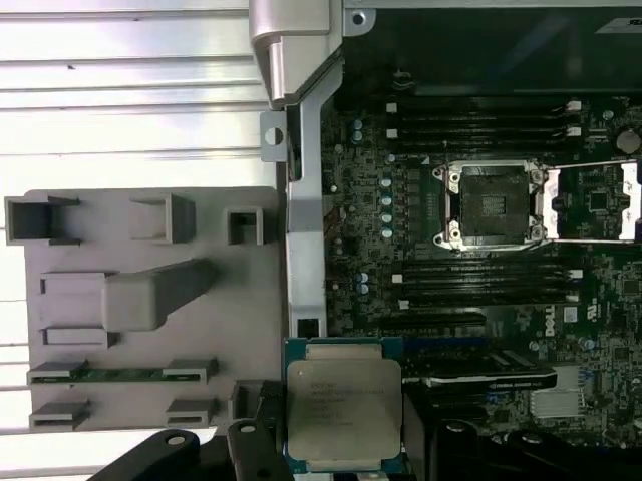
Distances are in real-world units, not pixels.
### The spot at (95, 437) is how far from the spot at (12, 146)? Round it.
about 26 cm

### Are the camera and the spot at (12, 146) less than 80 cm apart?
yes

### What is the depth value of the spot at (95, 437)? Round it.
about 35 cm

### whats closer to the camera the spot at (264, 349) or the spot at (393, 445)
the spot at (393, 445)

